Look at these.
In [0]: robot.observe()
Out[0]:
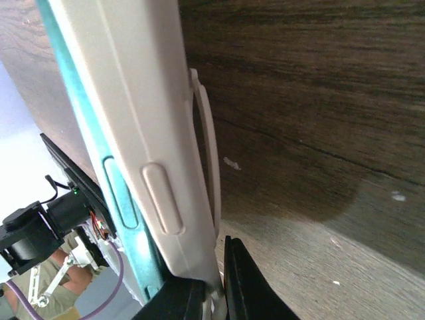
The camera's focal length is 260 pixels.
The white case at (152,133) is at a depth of 4.0 centimeters.
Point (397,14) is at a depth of 5.0 centimeters.
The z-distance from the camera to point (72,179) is 48.0 centimeters.
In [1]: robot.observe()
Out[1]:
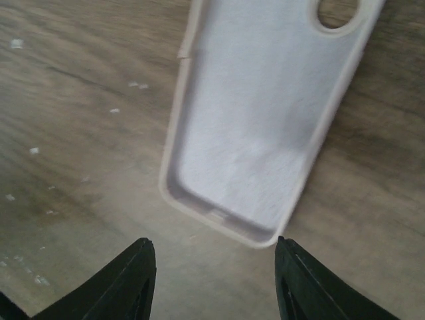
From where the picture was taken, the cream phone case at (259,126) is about 13.2 centimeters away.
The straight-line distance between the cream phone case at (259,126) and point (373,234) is 7.6 centimeters.
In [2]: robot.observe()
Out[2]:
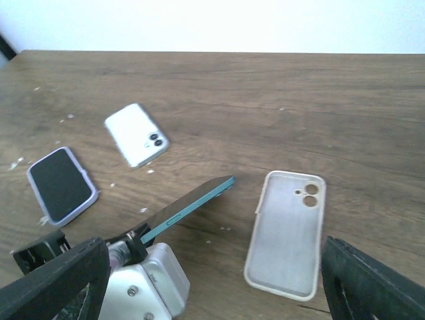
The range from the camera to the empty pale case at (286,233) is 31.0 centimeters.
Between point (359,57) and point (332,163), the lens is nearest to point (332,163).
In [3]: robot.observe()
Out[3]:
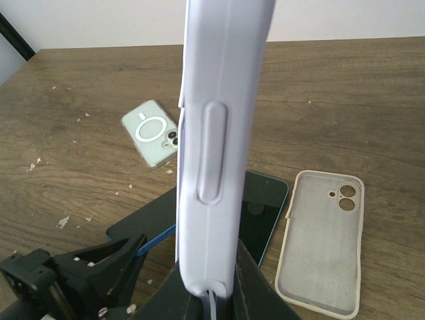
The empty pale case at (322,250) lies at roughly 27.3 centimeters from the camera.
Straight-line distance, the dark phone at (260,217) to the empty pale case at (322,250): 7.3 centimeters.
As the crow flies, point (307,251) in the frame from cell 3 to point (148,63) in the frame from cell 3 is 50.3 centimeters.
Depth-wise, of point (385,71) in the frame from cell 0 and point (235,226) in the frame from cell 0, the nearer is point (385,71) in the frame from cell 0.
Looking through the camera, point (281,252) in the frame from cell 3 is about 27.8 centimeters away.
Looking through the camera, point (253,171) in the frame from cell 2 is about 37.4 centimeters away.
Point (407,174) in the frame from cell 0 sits 6.2 centimeters from the camera.
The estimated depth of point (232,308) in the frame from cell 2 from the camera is 27.6 centimeters.
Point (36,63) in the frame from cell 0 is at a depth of 30.1 centimeters.
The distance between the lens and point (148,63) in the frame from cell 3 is 58.2 centimeters.
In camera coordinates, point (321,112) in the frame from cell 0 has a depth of 7.1 centimeters.
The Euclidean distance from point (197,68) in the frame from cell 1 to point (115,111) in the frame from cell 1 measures 7.0 centimeters.
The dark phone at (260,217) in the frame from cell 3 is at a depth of 30.4 centimeters.
